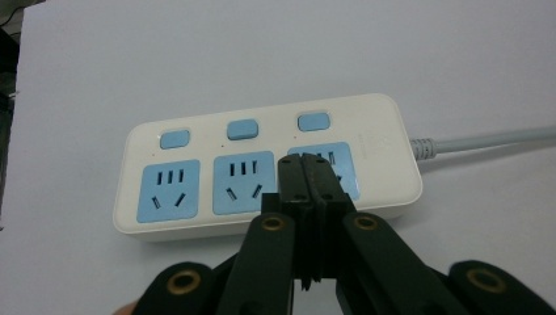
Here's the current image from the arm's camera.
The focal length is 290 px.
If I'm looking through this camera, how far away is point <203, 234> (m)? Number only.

0.156

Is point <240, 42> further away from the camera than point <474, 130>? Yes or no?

Yes

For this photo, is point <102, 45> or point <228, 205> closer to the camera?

point <228, 205>

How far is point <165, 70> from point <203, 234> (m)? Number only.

0.153

